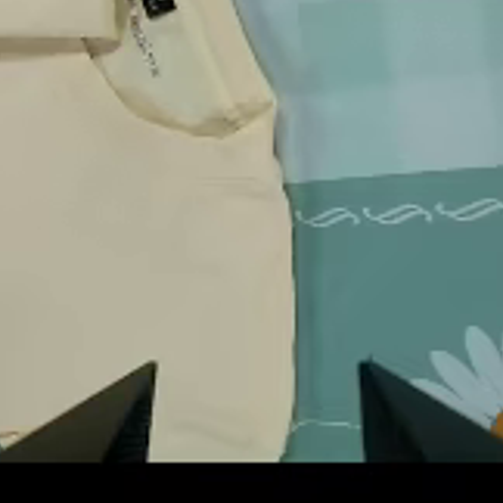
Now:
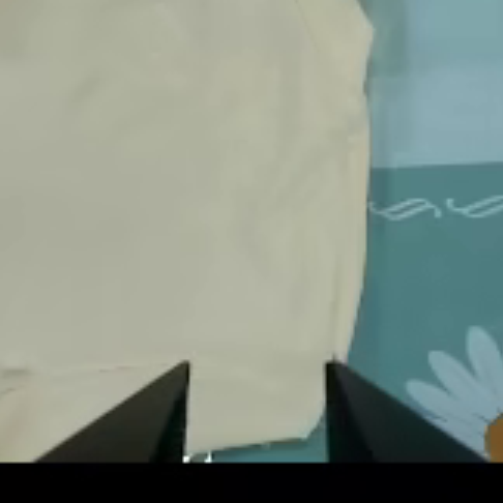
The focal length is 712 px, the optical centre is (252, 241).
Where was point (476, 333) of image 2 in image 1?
[474, 333]
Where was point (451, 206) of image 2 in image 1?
[441, 210]
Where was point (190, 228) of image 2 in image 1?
[201, 240]
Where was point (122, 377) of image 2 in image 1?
hidden
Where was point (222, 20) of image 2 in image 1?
[216, 45]
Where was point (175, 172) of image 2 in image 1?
[184, 189]
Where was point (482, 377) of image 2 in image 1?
[482, 375]
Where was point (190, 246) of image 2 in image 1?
[202, 258]
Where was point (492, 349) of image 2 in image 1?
[489, 348]
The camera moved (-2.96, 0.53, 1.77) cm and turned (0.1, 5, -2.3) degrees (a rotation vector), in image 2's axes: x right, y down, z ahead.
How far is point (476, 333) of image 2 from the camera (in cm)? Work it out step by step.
Match in image 1: (474, 333)
Lens distortion: small
Without the rotation = (474, 333) rotated by (-0.1, -5, 2.3) degrees = (404, 340)
Disparity in x = 404 - 476 = -72 px
Pixels from centre = 404 - 252 = 152 px
Depth = (focal length * move right - pixels from centre * move ahead) / disparity = (712 * (-2.96) - 152 * 1.77) / (-72) = (-2107.52 - 269.04) / (-72) = -2376.56 / (-72) = 33.0 cm
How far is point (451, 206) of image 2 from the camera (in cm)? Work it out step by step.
Match in image 1: (441, 210)
Lens distortion: small
Without the rotation = (441, 210) rotated by (-0.1, -5, 2.3) degrees = (377, 218)
Disparity in x = 377 - 451 = -74 px
Pixels from centre = 377 - 252 = 125 px
Depth = (focal length * move right - pixels from centre * move ahead) / disparity = (712 * (-2.96) - 125 * 1.77) / (-74) = (-2107.52 - 221.25) / (-74) = -2328.77 / (-74) = 31.5 cm
